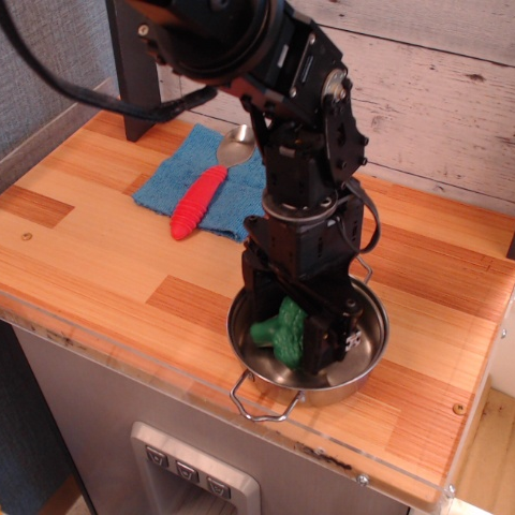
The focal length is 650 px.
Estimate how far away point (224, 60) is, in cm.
21.8
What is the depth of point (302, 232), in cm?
33.9
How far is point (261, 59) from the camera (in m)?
0.22
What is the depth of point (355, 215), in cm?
35.7
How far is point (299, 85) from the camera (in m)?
0.26
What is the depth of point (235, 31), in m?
0.21
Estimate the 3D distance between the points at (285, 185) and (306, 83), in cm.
7.3
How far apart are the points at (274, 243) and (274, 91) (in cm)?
12.4
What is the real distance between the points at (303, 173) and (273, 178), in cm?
1.9
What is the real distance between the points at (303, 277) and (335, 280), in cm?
1.8
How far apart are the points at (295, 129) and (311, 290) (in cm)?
8.7
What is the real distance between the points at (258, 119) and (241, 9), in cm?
10.7
